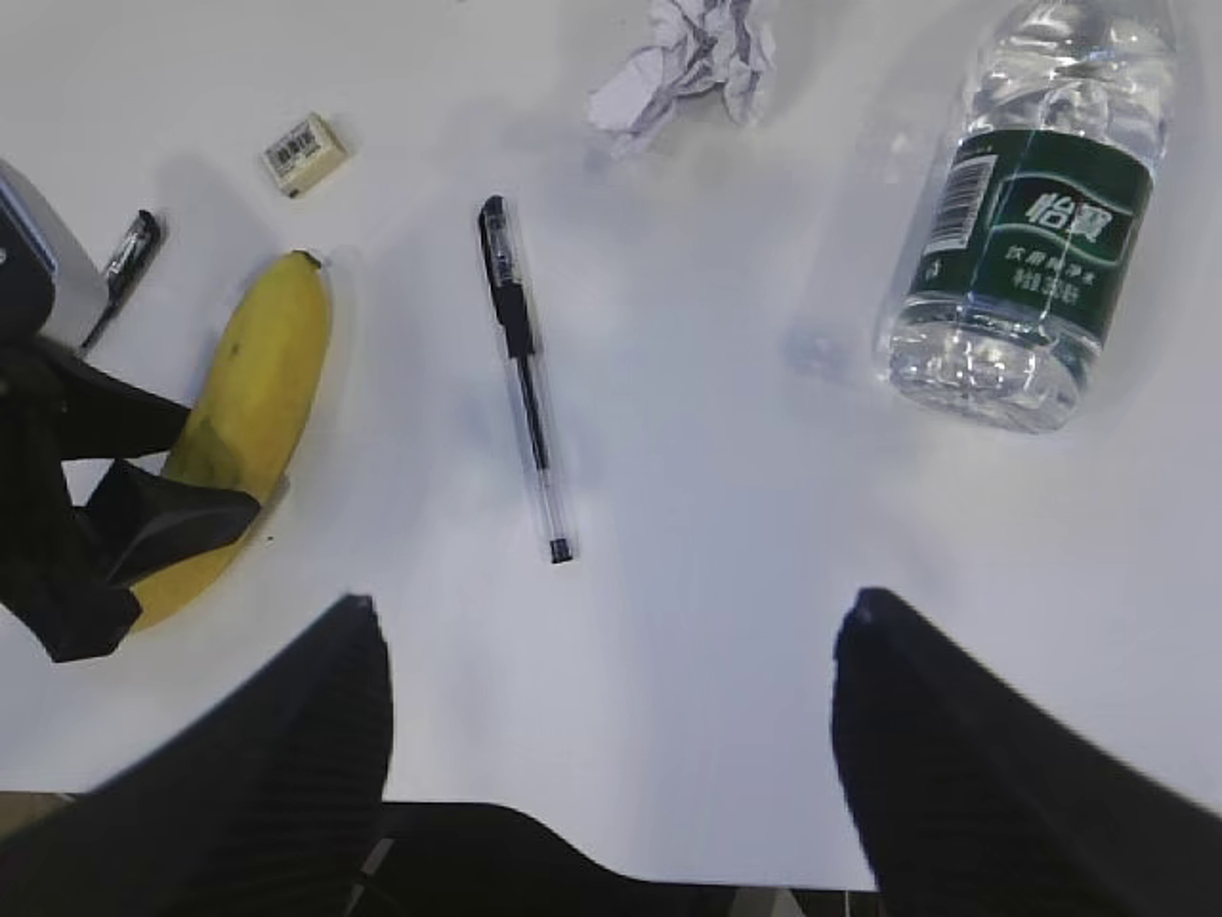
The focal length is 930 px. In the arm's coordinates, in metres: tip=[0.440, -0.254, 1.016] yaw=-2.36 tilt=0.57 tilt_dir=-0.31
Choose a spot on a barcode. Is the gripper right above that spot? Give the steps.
Barcode: pixel (969, 180)
Spot straight below the gripper: (773, 533)
Offset right in the picture ~ 0.066 m
Offset up in the picture ~ 0.113 m
Picture right, in the arm's axes = (cos(yaw), sin(yaw)) = (cos(-2.36), sin(-2.36)) = (-0.710, -0.704)
Picture up, in the arm's axes = (-sin(yaw), cos(yaw)) = (0.704, -0.710)
Move = offset right * picture right + offset up * picture up = 0.066 * (-0.710, -0.704) + 0.113 * (0.704, -0.710) = (0.033, -0.127) m
Target = tip + move = (0.440, -0.254) + (0.033, -0.127) = (0.473, -0.381) m
Distance to move = sqrt(0.033**2 + (-0.127)**2) = 0.131 m
Lined up (within 0.02 m)? 0.131 >= 0.02, so no
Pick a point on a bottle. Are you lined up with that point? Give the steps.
Bottle: pixel (995, 342)
Spot straight below the gripper: (773, 533)
Offset right in the picture ~ 0.071 m
Offset up in the picture ~ 0.060 m
Picture right, in the arm's axes = (cos(yaw), sin(yaw)) = (cos(-2.36), sin(-2.36)) = (-0.710, -0.704)
Picture up, in the arm's axes = (-sin(yaw), cos(yaw)) = (0.704, -0.710)
Move = offset right * picture right + offset up * picture up = 0.071 * (-0.710, -0.704) + 0.060 * (0.704, -0.710) = (-0.008, -0.093) m
Target = tip + move = (0.440, -0.254) + (-0.008, -0.093) = (0.432, -0.347) m
Distance to move = sqrt((-0.008)**2 + (-0.093)**2) = 0.093 m
Lined up (within 0.02 m)? 0.093 >= 0.02, so no
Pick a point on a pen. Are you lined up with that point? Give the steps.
Pen: pixel (506, 287)
Spot straight below the gripper: (773, 533)
Offset right in the picture ~ -0.104 m
Offset up in the picture ~ 0.098 m
Picture right, in the arm's axes = (cos(yaw), sin(yaw)) = (cos(-2.36), sin(-2.36)) = (-0.710, -0.704)
Picture up, in the arm's axes = (-sin(yaw), cos(yaw)) = (0.704, -0.710)
Move = offset right * picture right + offset up * picture up = -0.104 * (-0.710, -0.704) + 0.098 * (0.704, -0.710) = (0.143, 0.004) m
Target = tip + move = (0.440, -0.254) + (0.143, 0.004) = (0.583, -0.250) m
Distance to move = sqrt(0.143**2 + 0.004**2) = 0.143 m
Lined up (within 0.02 m)? 0.143 >= 0.02, so no
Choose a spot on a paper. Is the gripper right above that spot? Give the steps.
Paper: pixel (711, 42)
Spot straight below the gripper: (773, 533)
Offset right in the picture ~ -0.017 m
Offset up in the picture ~ 0.175 m
Picture right, in the arm's axes = (cos(yaw), sin(yaw)) = (cos(-2.36), sin(-2.36)) = (-0.710, -0.704)
Picture up, in the arm's axes = (-sin(yaw), cos(yaw)) = (0.704, -0.710)
Move = offset right * picture right + offset up * picture up = -0.017 * (-0.710, -0.704) + 0.175 * (0.704, -0.710) = (0.135, -0.112) m
Target = tip + move = (0.440, -0.254) + (0.135, -0.112) = (0.575, -0.366) m
Distance to move = sqrt(0.135**2 + (-0.112)**2) = 0.175 m
Lined up (within 0.02 m)? 0.175 >= 0.02, so no
